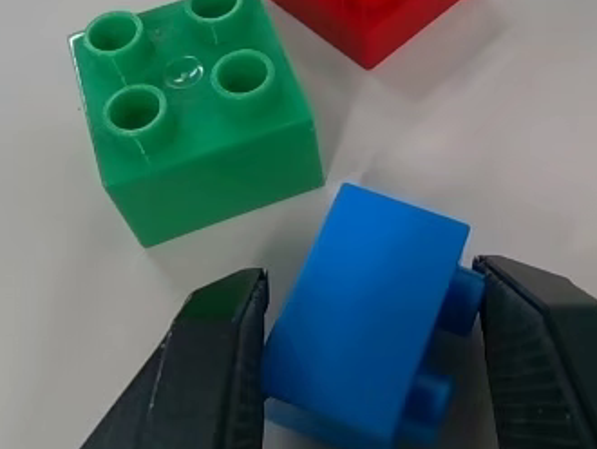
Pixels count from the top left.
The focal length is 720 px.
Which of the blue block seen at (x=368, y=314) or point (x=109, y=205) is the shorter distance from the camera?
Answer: the blue block seen at (x=368, y=314)
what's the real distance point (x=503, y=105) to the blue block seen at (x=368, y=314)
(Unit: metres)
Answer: 0.054 metres
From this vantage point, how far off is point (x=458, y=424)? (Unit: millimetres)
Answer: 96 millimetres
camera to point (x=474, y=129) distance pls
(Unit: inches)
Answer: 4.8 inches
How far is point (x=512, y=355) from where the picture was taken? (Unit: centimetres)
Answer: 8.1 centimetres
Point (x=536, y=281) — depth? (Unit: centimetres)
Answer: 8.5 centimetres
